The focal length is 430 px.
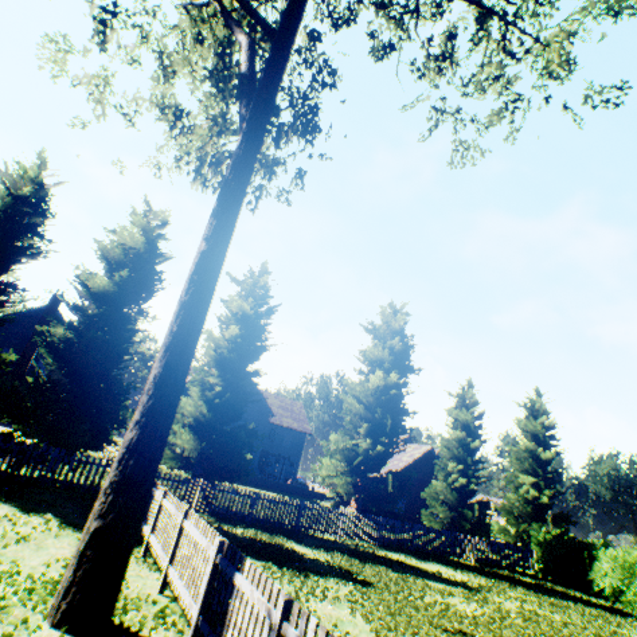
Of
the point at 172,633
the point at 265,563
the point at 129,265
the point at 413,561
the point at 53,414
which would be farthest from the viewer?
the point at 413,561

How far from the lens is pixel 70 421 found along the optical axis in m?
16.7

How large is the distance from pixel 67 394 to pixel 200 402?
6.99 m

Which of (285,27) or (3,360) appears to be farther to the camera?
(3,360)

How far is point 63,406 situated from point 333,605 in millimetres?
12293

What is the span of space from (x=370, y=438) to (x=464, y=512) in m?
8.40

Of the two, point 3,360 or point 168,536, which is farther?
point 3,360

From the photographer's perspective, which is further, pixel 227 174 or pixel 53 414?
pixel 53 414

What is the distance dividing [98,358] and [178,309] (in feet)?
39.9

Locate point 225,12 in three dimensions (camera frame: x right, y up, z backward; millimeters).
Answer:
(-2716, 8894, -11869)

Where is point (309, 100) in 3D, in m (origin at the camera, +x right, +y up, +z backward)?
(-0.25, 6.21, -11.74)

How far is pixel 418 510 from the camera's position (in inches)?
1756

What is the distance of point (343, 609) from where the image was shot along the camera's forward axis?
34.8ft

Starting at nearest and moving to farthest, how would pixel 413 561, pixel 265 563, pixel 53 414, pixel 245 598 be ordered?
pixel 245 598 → pixel 265 563 → pixel 53 414 → pixel 413 561

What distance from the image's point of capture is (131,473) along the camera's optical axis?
22.6 feet

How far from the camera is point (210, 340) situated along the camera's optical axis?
72.8ft

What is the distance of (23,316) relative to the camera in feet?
135

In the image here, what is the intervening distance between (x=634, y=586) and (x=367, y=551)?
52.3 ft

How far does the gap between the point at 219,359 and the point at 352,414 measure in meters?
9.62

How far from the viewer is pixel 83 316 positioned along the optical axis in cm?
1790

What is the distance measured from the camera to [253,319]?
22496 mm

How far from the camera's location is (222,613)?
6.18m

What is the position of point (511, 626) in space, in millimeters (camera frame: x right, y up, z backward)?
(5429, -8608, -12723)
